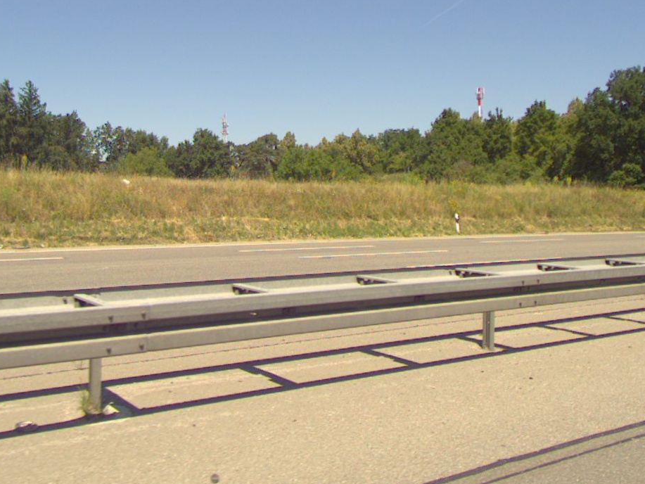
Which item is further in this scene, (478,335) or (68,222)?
(68,222)

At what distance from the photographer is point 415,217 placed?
124ft

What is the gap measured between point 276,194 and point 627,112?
64059 mm

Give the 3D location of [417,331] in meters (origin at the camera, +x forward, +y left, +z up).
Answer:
(7.34, -0.91, -0.85)

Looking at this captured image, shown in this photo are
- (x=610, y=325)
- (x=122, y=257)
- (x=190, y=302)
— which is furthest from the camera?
(x=122, y=257)

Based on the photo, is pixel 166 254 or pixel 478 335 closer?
pixel 478 335

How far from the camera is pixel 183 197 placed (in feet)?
98.3

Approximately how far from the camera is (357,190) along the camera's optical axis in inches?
1453

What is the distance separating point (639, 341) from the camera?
7.54 metres

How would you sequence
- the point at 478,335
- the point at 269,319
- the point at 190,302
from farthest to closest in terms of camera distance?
the point at 478,335 > the point at 269,319 > the point at 190,302

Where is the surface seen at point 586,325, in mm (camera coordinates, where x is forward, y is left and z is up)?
(8149, -2752, -827)

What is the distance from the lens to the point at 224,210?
30559 mm

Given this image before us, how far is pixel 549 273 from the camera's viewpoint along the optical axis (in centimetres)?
699

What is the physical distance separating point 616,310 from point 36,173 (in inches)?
909

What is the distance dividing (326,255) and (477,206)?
26.3m

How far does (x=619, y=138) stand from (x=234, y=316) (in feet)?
291

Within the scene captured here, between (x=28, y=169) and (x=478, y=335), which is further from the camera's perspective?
(x=28, y=169)

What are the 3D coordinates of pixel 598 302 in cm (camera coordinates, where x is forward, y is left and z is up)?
(990, -350, -73)

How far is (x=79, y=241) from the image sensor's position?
24.1 meters

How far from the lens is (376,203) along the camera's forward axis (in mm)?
37068

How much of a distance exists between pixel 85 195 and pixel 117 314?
24098mm

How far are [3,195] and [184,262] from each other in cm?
1277

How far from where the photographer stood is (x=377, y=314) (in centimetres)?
562
